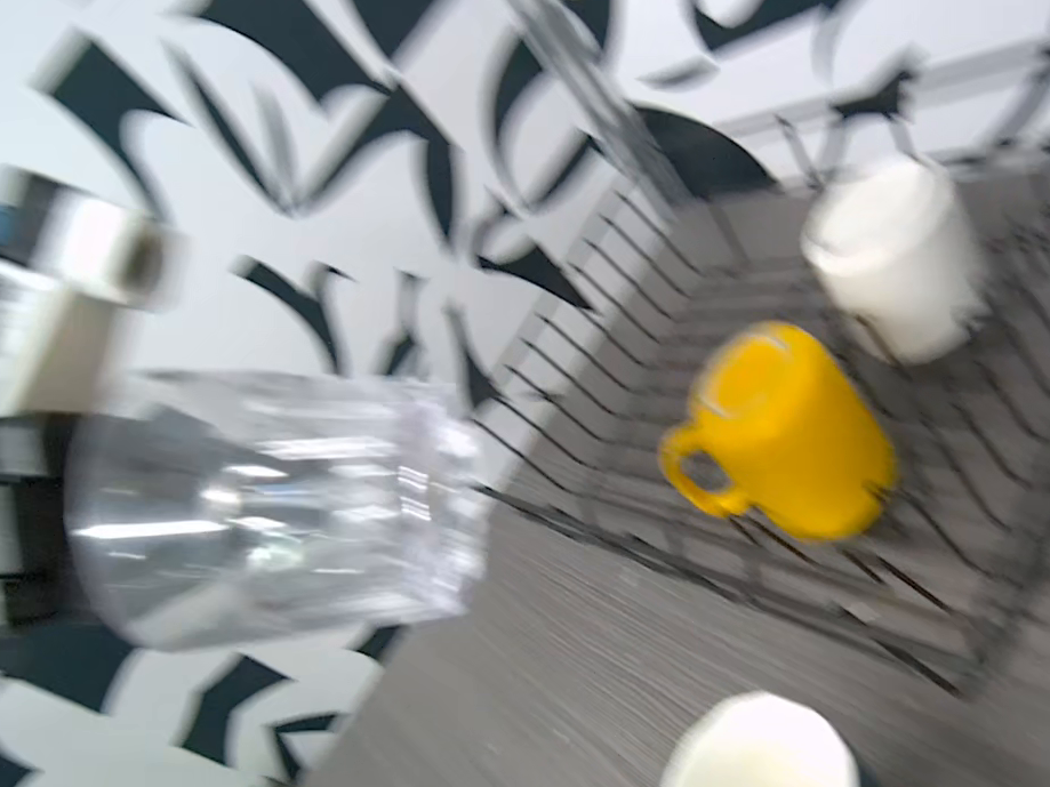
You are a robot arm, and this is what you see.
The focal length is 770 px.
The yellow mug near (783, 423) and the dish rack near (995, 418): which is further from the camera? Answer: the dish rack
